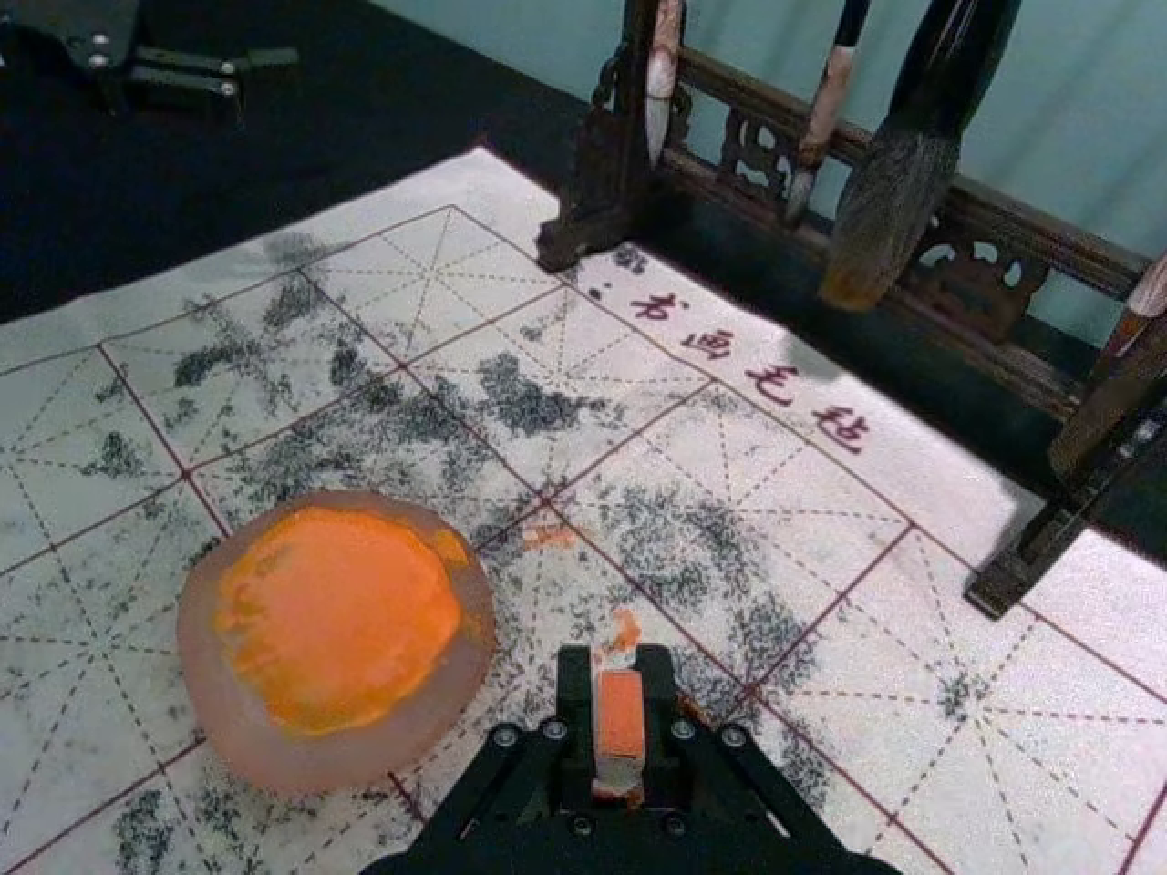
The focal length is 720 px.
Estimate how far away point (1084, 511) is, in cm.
22.8
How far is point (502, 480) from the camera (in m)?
0.283
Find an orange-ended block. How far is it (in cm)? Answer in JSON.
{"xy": [622, 693], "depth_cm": 14.2}
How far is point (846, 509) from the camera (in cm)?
27.4
